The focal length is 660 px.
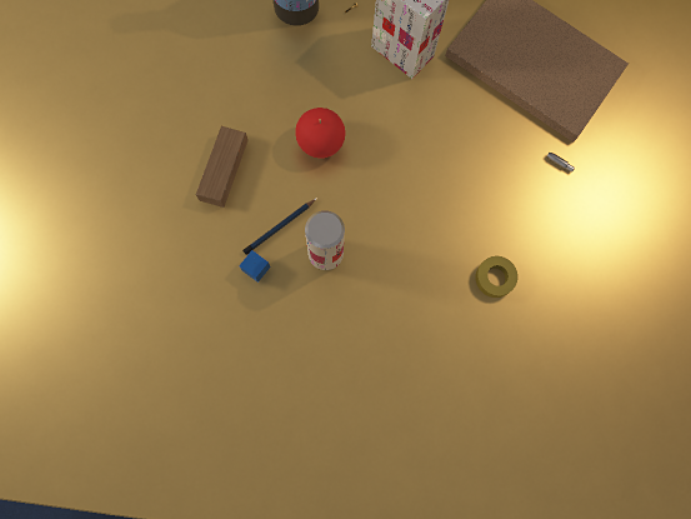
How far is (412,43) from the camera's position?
996 millimetres

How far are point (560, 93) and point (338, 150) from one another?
0.383 metres

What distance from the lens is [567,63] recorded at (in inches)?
42.28

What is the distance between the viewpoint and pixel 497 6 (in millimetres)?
1097

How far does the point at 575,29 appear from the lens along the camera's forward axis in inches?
42.92

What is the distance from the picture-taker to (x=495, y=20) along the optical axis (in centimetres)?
109.1

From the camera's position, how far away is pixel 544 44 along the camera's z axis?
3.548 ft

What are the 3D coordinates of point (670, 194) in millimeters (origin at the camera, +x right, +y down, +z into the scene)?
(534, -107, 1045)

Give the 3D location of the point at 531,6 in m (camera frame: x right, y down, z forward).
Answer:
(0.319, -0.432, 1.099)

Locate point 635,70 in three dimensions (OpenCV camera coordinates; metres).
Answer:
(0.501, -0.326, 1.100)

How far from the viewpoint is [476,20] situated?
1090mm

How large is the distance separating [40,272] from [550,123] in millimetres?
821

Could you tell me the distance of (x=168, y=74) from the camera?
42.45 inches

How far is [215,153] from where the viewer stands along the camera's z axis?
101.4 centimetres

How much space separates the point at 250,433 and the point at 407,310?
0.940 feet
